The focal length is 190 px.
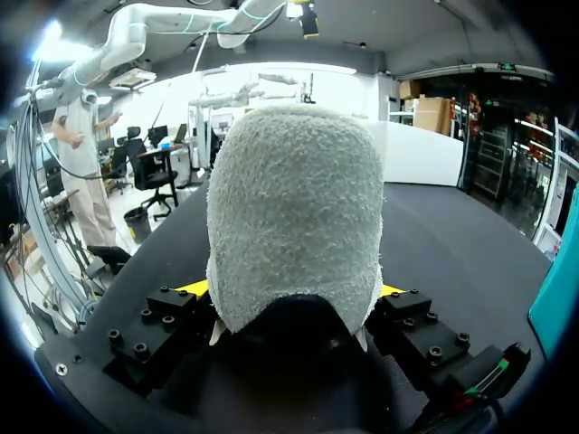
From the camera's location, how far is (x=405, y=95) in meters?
3.365

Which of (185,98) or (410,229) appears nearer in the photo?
(410,229)

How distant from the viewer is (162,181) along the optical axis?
1.744 m

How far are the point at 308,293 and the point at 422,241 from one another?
198 mm

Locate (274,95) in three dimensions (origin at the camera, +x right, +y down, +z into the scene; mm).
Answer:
(-210, -1518, 2122)

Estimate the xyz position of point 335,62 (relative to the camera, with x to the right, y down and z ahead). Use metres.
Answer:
(1.078, -3.676, 3.515)

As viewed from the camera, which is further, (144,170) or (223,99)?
(144,170)

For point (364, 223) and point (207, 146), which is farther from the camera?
point (207, 146)

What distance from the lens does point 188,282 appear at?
13.6 centimetres

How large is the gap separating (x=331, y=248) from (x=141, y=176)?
2.321 meters

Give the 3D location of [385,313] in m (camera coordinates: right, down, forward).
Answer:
(0.042, 0.044, 0.068)

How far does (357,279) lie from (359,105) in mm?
5144

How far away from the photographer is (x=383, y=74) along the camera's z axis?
3587mm

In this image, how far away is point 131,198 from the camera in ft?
7.584

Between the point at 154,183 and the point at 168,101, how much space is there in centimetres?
353.7

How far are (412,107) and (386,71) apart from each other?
141.8 centimetres

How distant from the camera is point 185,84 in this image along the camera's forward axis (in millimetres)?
3466

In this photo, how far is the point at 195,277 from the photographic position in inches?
5.63

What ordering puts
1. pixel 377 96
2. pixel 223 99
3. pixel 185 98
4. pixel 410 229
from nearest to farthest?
pixel 410 229
pixel 223 99
pixel 185 98
pixel 377 96

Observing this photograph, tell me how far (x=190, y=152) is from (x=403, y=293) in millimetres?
2386

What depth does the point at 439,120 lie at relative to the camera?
7.040ft

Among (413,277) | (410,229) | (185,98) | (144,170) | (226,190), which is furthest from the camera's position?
(185,98)

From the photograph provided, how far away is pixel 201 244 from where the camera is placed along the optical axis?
0.614 feet
